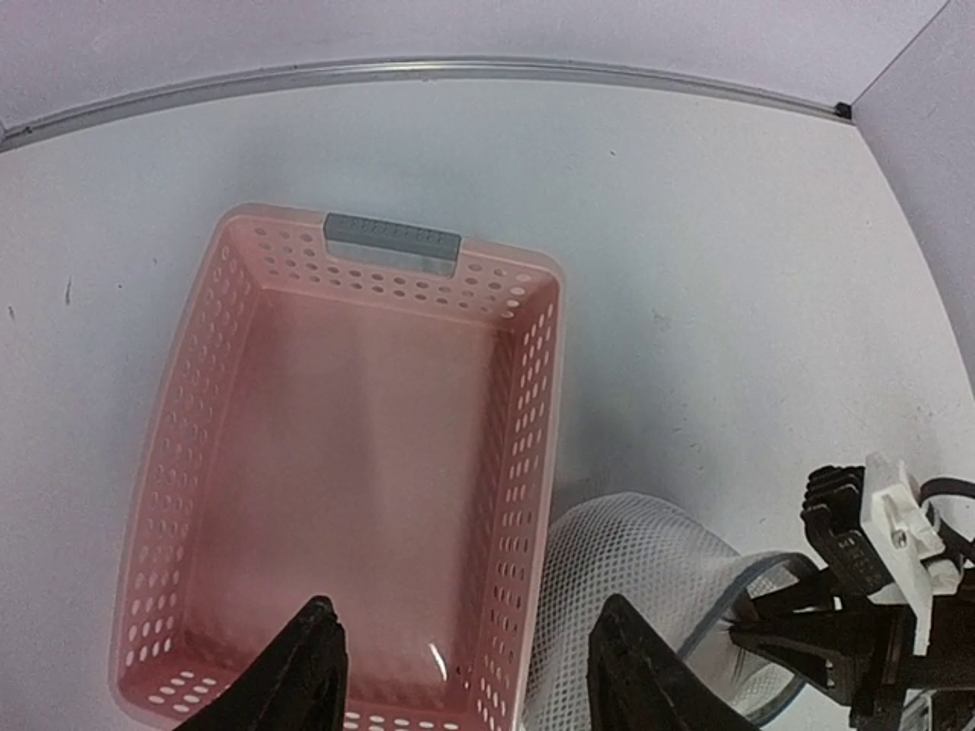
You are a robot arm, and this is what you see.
[request] what sideways move puts the gripper in line with the basket at (351, 445)? Measure in cm.
[reply] My estimate is 7.8 cm to the left.
[request] Along the approach vector, what's the offset from the TCP to the basket at (351, 445)? Measure in cm.
[reply] Estimated 20.8 cm.
